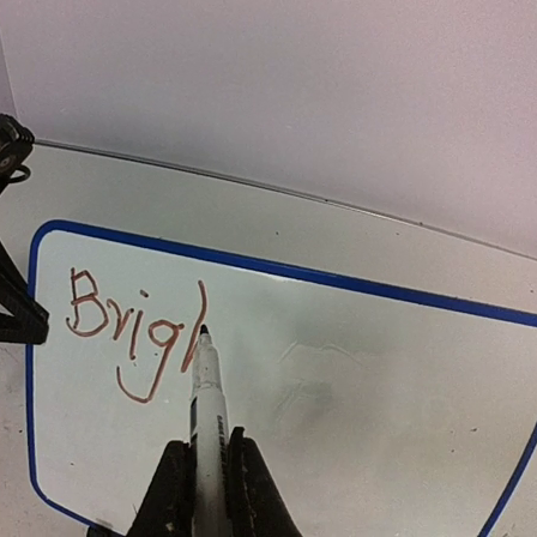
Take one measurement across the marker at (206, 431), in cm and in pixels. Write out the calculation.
True size ≈ 1.0 cm
Endpoints: (189, 432), (229, 431)
Size in pixels = √((229 - 189)² + (432 - 431)²) = 40 px
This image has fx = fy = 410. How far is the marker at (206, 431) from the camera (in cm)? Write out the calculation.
Depth = focal length × true size / size in pixels = 410 × 1.0 / 40 = 10.2 cm
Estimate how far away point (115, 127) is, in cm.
75.9
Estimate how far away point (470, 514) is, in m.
0.173
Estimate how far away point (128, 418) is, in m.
0.228
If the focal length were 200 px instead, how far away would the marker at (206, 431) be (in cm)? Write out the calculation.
Depth = focal length × true size / size in pixels = 200 × 1.0 / 40 = 5.0 cm
